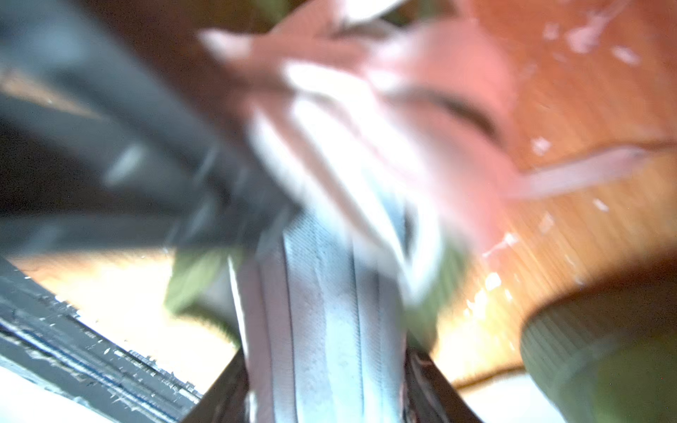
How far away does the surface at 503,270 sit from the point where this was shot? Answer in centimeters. about 14.9 cm
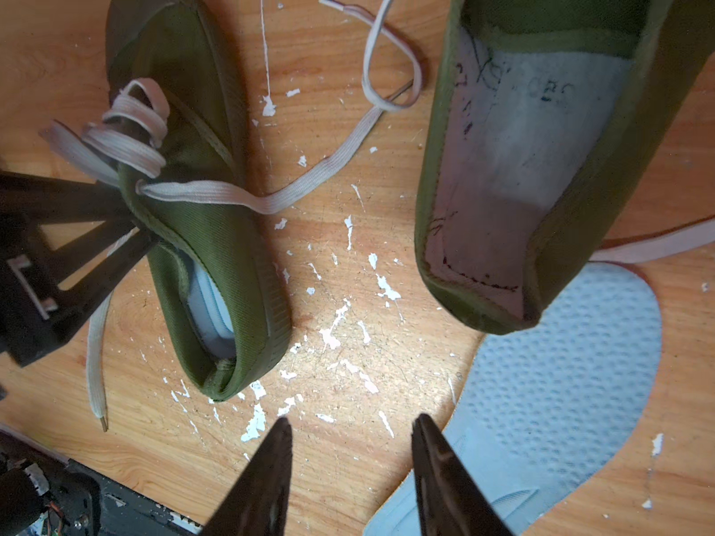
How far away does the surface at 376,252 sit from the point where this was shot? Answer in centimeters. about 19.9 cm
